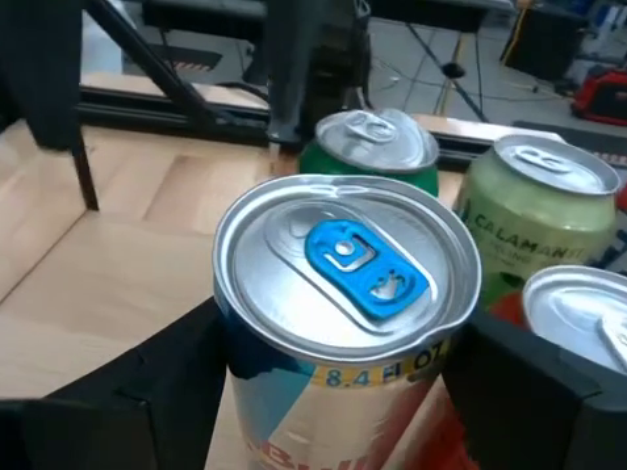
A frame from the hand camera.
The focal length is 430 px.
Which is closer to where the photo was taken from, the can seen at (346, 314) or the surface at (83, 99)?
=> The can seen at (346, 314)
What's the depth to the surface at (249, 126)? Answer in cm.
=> 50.6 cm
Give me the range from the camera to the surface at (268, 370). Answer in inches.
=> 3.1 in
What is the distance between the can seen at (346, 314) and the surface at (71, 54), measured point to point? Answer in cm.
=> 13.0 cm
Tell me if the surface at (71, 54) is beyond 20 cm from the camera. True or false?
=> False
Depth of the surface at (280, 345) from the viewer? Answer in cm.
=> 7.3 cm
